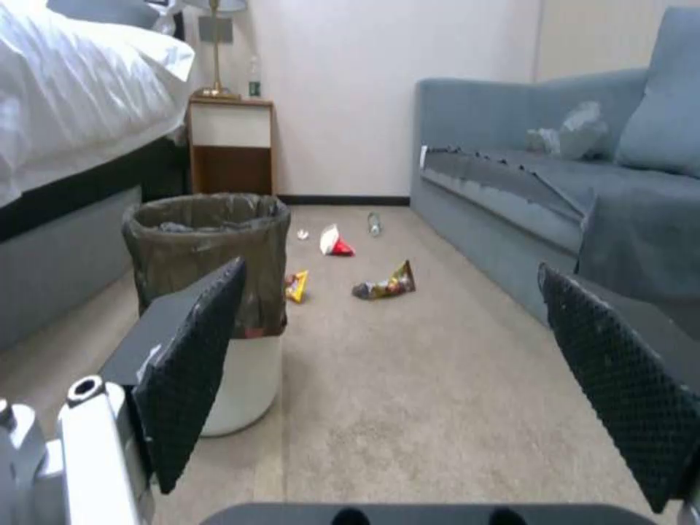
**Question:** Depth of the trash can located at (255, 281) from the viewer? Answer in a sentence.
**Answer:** It's about 0.50 metres away.

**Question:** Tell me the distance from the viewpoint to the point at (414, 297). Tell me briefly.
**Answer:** About 1.03 metres.

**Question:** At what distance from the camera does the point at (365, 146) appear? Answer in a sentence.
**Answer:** It's roughly 2.01 metres from the lens.

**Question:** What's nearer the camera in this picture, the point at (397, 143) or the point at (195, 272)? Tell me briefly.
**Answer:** The point at (195, 272), by the look of it.

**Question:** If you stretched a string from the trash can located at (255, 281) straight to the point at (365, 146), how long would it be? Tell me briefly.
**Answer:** About 1.60 metres, straight-line.

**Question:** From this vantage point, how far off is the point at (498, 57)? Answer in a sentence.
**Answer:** The camera is 2.03 metres from the point at (498, 57).

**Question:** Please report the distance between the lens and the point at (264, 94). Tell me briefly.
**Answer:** Looks like 1.85 metres.

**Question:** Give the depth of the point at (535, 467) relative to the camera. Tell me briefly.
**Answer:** Close to 0.52 metres.

